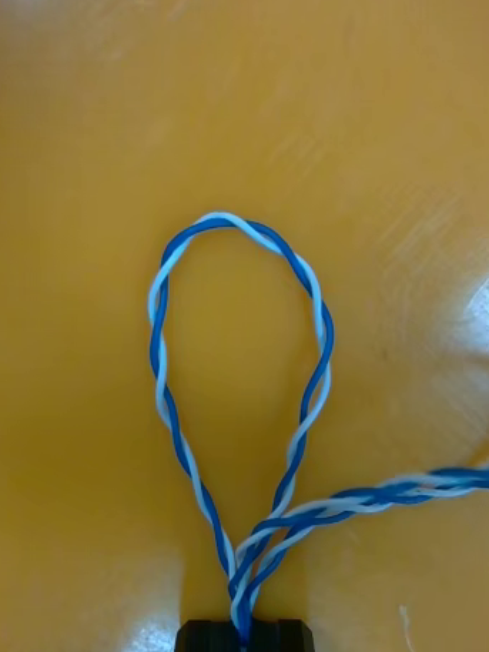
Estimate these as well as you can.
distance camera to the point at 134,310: 9 cm
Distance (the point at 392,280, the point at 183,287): 3 cm
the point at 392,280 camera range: 9 cm
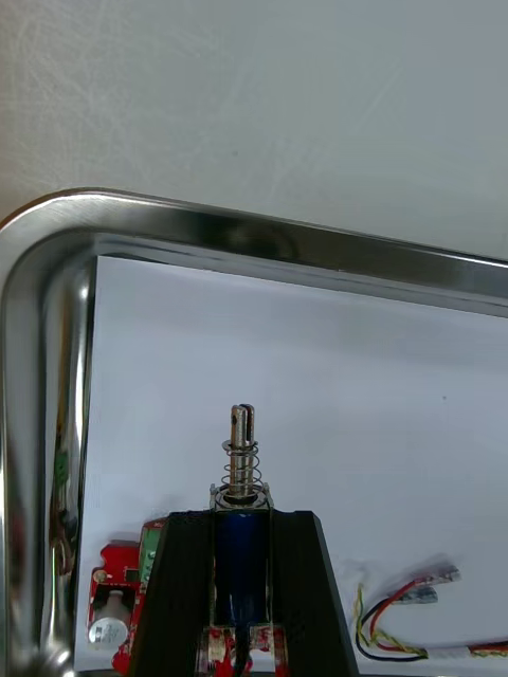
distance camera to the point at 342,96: 14 cm
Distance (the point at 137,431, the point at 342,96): 14 cm
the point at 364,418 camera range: 18 cm
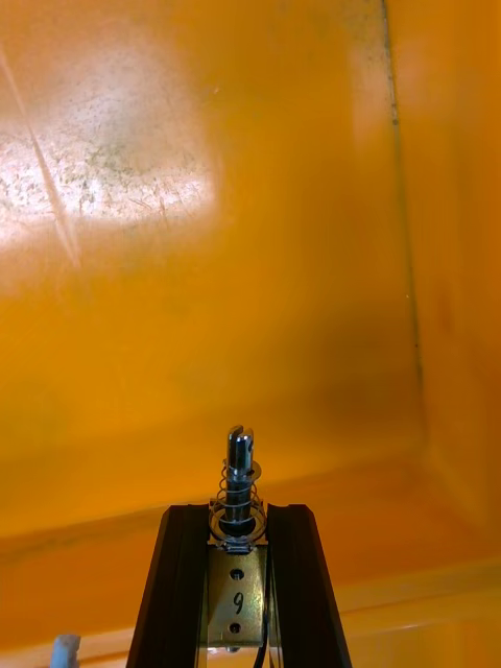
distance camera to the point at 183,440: 22 cm
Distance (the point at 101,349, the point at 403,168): 16 cm
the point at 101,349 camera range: 20 cm
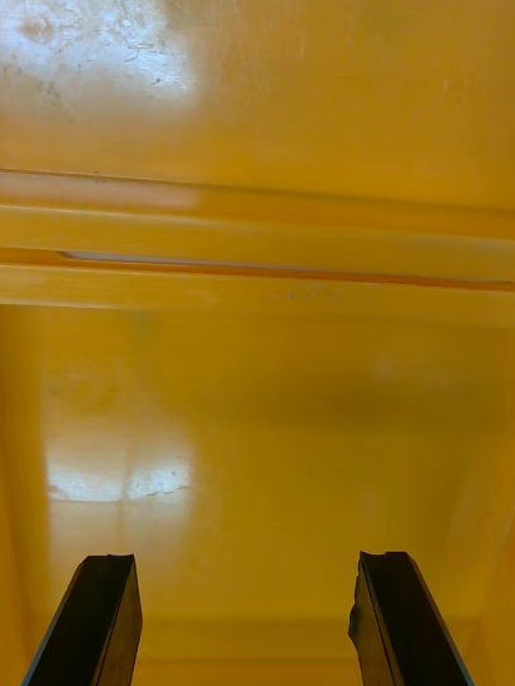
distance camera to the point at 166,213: 16 cm
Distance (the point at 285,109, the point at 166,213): 8 cm
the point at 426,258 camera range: 17 cm
